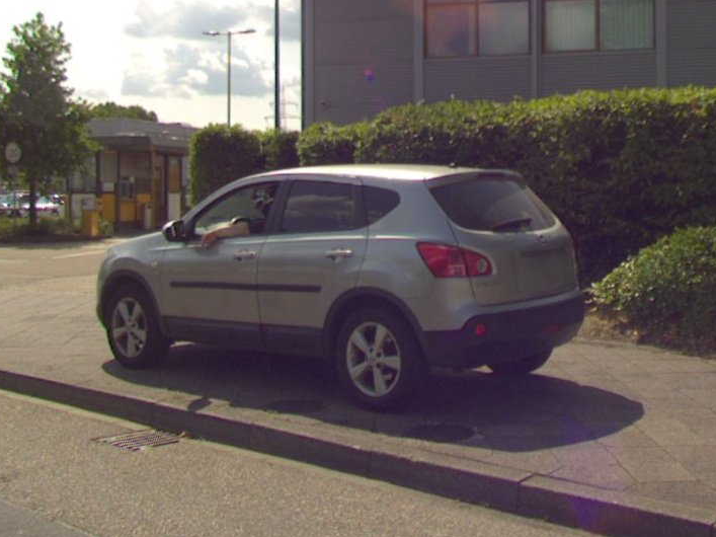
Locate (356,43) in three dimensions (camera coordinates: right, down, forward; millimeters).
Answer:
(-7, -5209, 23631)

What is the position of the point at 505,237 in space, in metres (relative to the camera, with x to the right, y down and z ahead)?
(0.94, -0.20, 6.35)

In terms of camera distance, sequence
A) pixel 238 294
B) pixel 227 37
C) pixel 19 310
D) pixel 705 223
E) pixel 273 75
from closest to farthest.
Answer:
pixel 238 294, pixel 705 223, pixel 19 310, pixel 273 75, pixel 227 37

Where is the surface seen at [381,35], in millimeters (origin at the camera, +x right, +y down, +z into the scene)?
(568, -5317, 23444)

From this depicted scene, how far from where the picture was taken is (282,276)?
6.94m

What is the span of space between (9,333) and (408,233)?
588 cm

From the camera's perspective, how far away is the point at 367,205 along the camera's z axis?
7.97 metres

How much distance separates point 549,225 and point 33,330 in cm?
614

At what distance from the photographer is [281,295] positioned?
7.04 m

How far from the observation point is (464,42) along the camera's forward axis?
28.0 m

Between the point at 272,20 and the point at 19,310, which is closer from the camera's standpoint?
the point at 19,310

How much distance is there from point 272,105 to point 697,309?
52.3 ft

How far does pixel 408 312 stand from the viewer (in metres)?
6.26

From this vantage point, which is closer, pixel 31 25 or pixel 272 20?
pixel 272 20

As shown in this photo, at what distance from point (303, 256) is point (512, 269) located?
4.73ft

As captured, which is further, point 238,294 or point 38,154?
point 38,154

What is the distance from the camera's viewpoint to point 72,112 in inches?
1261

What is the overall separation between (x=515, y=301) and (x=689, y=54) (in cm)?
1667

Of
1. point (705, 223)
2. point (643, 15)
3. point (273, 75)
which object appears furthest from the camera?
point (273, 75)

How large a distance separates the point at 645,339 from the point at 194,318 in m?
4.00

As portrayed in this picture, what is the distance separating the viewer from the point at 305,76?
78.9ft

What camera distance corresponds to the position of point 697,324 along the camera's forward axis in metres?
8.71

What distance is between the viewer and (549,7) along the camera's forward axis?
2236 centimetres
